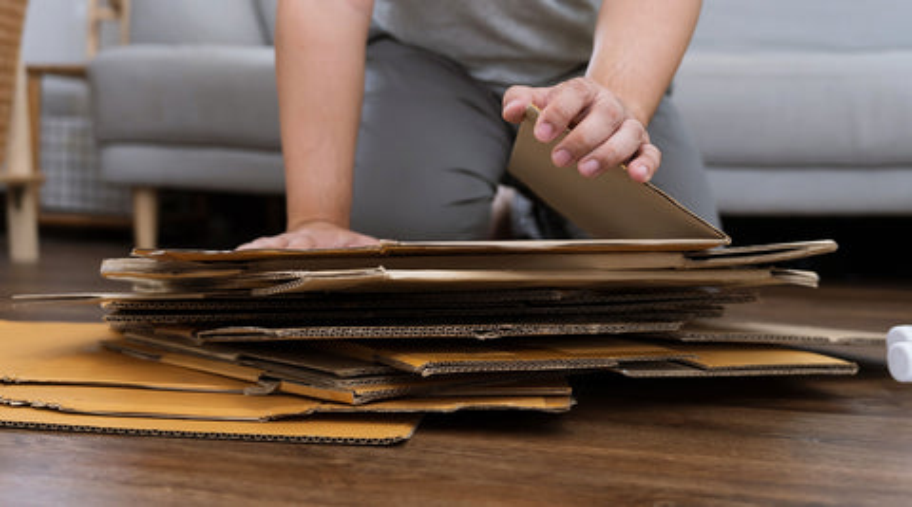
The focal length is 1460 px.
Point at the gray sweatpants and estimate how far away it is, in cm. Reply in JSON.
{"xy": [466, 154], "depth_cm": 189.0}
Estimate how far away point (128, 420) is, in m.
1.09
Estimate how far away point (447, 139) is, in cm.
188.1
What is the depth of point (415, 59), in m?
1.93
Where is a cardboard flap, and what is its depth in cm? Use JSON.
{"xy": [605, 196], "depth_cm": 125.2}
